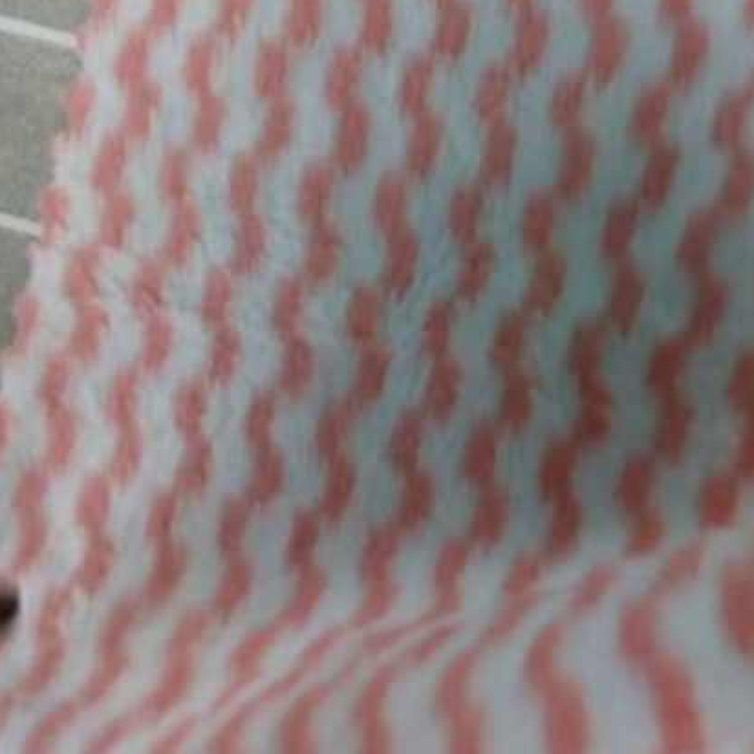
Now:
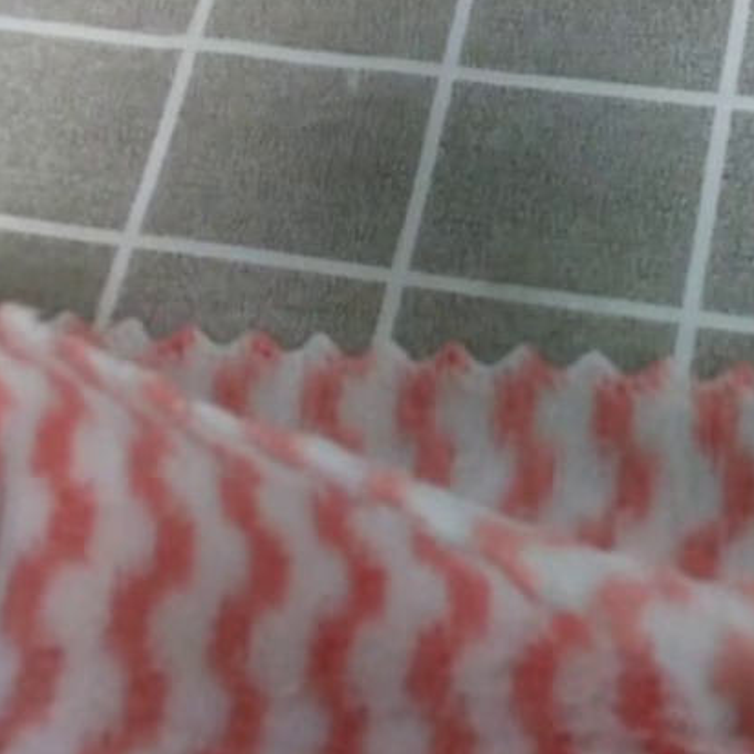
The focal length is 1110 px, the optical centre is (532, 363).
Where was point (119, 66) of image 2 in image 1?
out of view
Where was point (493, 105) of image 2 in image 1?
out of view
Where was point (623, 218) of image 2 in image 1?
out of view
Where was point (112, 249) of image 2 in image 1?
out of view
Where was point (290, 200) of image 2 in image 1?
out of view
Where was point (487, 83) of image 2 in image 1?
out of view
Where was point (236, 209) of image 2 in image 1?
out of view
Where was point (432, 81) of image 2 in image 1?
out of view
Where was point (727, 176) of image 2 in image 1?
out of view
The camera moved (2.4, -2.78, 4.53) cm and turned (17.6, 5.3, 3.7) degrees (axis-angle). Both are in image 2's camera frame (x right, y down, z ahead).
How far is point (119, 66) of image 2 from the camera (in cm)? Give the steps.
In image 1: out of view, so can't triangulate
Estimated depth ≈ 18.7 cm
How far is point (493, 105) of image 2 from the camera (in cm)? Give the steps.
In image 1: out of view, so can't triangulate
Estimated depth ≈ 17.7 cm
